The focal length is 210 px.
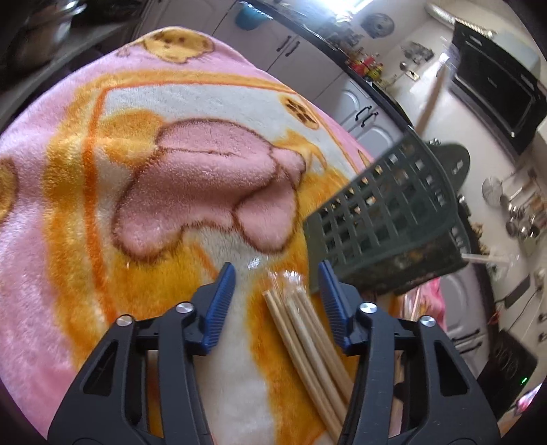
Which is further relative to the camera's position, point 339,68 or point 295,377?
point 339,68

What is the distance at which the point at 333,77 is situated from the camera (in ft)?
3.73

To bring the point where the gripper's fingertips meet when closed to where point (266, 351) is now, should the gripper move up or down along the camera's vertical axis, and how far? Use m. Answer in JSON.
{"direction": "down", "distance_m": 0.044}

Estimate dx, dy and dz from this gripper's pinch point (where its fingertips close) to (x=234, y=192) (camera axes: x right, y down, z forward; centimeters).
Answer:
(-2.7, -5.3, 1.7)

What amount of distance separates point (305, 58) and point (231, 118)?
47.11 inches

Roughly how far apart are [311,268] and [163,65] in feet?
0.92

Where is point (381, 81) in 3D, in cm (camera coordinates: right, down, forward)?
(89.7, -112.9, 129.8)

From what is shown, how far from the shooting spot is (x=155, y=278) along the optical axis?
9.3 cm

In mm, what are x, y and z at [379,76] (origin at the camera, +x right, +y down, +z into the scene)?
(900, -1191, 1314)

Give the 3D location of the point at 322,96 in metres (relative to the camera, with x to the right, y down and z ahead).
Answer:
(0.337, -0.832, 1.247)

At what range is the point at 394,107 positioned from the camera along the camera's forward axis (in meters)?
0.88

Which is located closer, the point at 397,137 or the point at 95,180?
the point at 95,180

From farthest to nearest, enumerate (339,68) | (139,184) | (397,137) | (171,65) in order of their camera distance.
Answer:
1. (339,68)
2. (397,137)
3. (171,65)
4. (139,184)

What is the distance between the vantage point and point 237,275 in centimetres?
12.1

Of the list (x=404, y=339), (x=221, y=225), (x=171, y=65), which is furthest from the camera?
(x=171, y=65)

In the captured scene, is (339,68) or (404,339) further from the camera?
(339,68)

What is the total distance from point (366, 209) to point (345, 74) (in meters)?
1.41

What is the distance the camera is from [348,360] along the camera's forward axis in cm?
13.6

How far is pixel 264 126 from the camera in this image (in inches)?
9.18

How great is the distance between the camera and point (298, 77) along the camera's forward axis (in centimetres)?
112.5

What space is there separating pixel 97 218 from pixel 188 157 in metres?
0.07

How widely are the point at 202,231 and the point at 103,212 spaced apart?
0.201 ft

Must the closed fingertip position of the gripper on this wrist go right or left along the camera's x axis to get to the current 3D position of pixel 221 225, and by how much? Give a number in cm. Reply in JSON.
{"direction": "left", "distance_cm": 3.2}

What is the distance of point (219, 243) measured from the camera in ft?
0.41

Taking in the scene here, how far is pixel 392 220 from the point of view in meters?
0.11

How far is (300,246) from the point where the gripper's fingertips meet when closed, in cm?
4.7

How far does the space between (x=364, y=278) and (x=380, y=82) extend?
6.035 ft
